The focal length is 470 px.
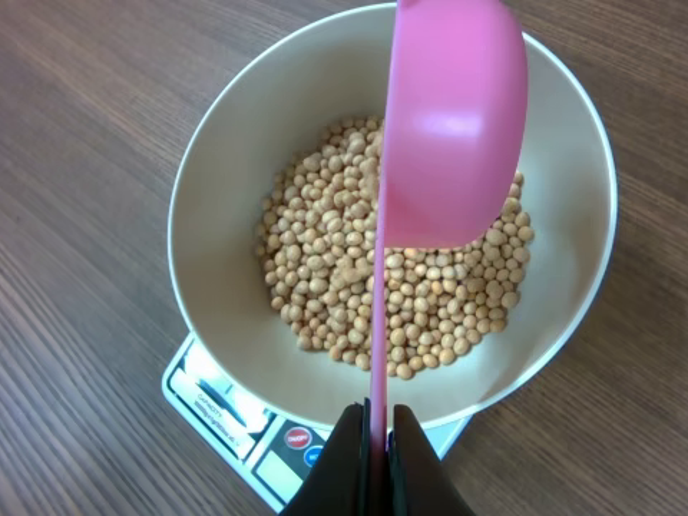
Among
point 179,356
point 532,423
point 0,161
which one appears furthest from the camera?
point 0,161

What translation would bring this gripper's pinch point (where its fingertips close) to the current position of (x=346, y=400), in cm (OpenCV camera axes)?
(-0.6, 2.0, 8.4)

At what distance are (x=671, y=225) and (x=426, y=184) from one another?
19.7 cm

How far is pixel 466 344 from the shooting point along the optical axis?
199mm

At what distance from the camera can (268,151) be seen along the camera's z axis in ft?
0.74

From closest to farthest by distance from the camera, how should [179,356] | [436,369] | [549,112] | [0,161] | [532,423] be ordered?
[549,112], [436,369], [532,423], [179,356], [0,161]

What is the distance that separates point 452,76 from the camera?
0.10 m

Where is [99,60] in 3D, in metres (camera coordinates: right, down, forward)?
(-0.195, -0.158, 0.386)

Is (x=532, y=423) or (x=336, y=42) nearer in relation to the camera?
(x=336, y=42)

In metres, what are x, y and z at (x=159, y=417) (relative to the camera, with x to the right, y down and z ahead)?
(-0.110, 0.096, 0.288)

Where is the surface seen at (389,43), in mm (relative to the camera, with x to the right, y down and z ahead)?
(20, -92, 198)

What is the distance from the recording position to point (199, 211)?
0.669ft

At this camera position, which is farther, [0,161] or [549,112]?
[0,161]

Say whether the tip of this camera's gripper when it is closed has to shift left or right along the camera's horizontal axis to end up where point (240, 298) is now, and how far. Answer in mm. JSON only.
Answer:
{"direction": "left", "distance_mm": 53}

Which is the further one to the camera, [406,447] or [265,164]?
[265,164]

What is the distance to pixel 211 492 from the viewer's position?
0.27 m

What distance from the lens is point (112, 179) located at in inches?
13.74

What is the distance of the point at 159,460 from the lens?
281mm

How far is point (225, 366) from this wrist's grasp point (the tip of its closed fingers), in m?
0.09

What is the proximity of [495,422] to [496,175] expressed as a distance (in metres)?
0.17

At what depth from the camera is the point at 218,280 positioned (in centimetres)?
20.4

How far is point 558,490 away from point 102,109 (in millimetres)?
399

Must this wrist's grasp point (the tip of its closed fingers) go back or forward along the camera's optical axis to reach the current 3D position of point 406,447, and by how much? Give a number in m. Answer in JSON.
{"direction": "back", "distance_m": 0.023}

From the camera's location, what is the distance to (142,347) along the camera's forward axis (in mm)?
305

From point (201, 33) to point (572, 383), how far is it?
13.82 inches

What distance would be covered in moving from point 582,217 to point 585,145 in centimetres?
2.5

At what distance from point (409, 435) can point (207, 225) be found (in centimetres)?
15.4
